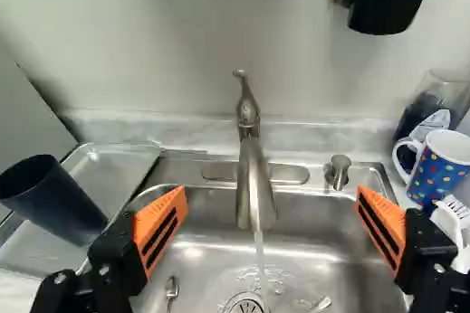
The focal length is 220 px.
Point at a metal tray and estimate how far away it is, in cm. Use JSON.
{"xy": [126, 172], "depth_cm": 53.8}
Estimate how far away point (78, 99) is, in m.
0.566
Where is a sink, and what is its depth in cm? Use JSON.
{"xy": [329, 263], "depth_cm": 55.2}
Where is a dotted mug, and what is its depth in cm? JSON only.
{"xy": [442, 165], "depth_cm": 36.2}
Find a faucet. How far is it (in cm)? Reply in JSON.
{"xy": [254, 178], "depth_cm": 26.5}
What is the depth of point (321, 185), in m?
0.496
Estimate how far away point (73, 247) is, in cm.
40.3
